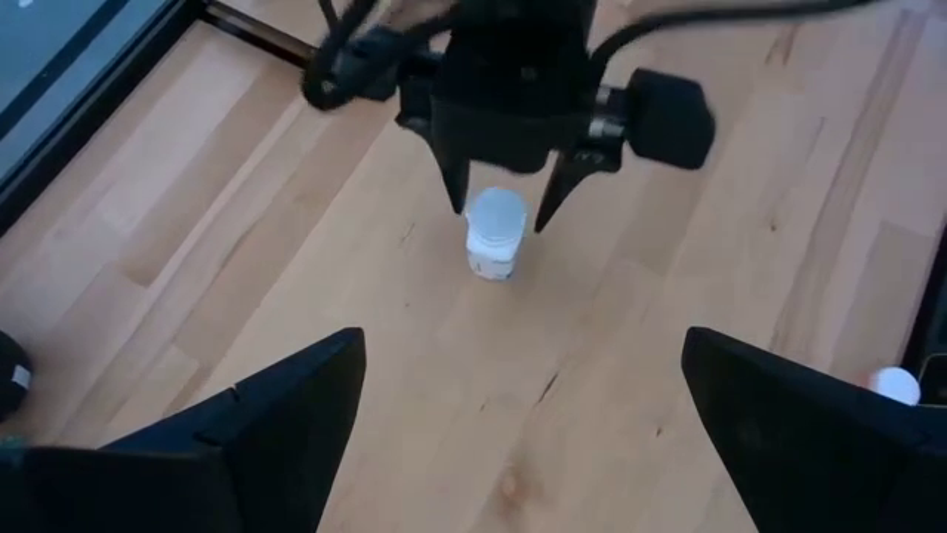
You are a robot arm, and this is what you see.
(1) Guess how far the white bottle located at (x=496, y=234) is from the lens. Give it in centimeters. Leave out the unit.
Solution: 32.4
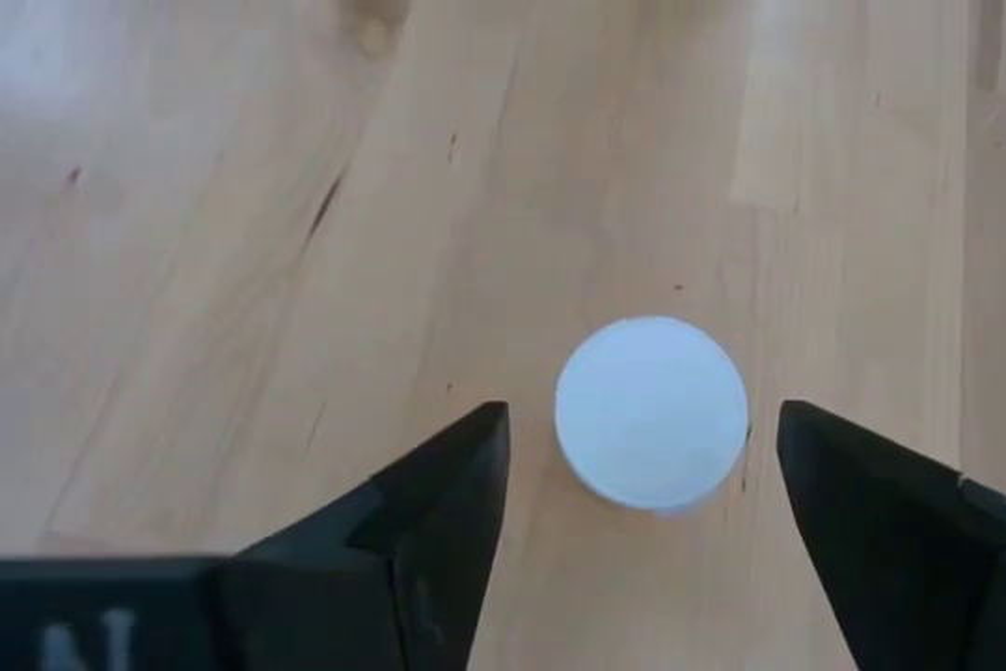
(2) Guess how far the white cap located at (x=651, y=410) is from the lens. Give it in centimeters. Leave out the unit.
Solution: 13.6
